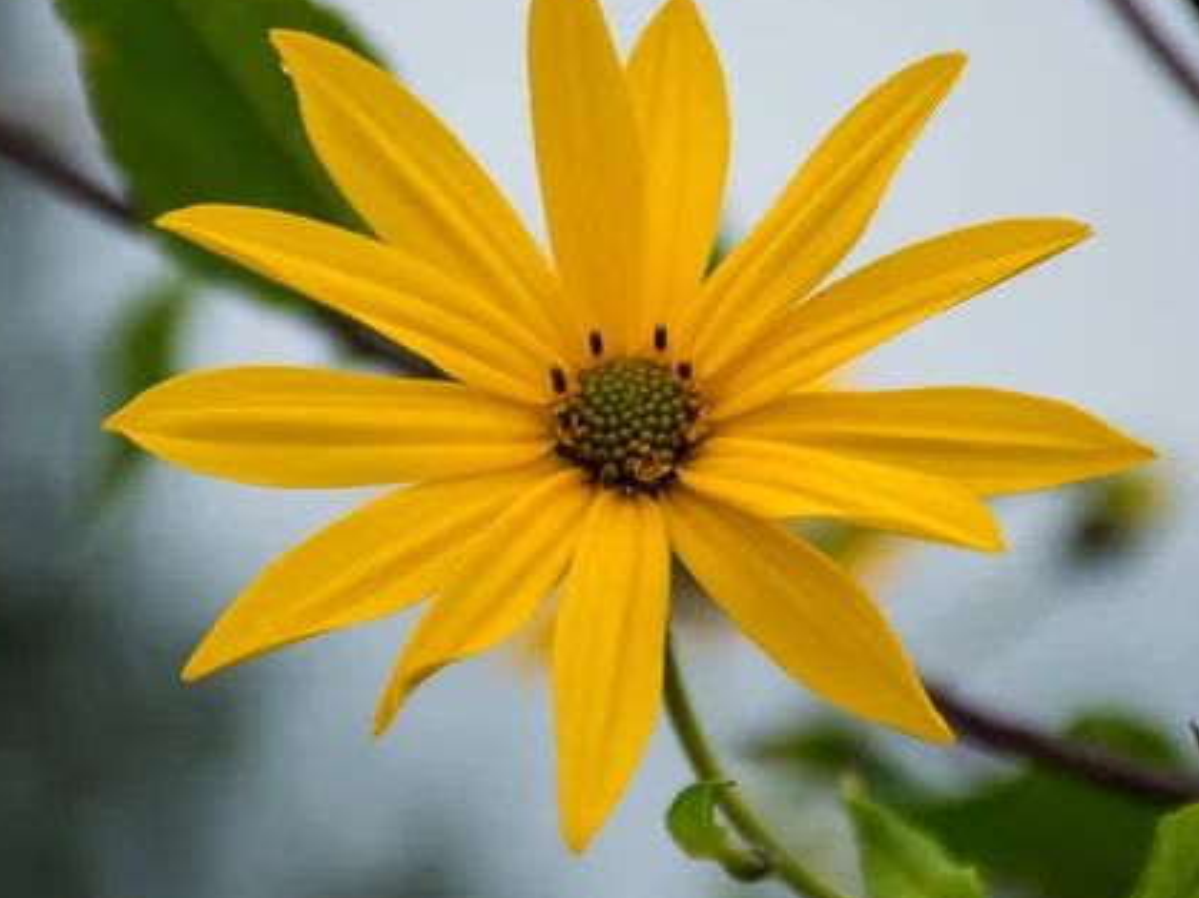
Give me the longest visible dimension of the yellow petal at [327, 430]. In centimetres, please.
3 cm
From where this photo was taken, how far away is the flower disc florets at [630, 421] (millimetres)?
211 mm
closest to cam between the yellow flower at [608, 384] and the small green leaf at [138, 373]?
the yellow flower
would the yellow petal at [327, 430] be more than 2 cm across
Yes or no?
no
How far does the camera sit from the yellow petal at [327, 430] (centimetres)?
20 cm
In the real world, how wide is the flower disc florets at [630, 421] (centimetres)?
1 cm
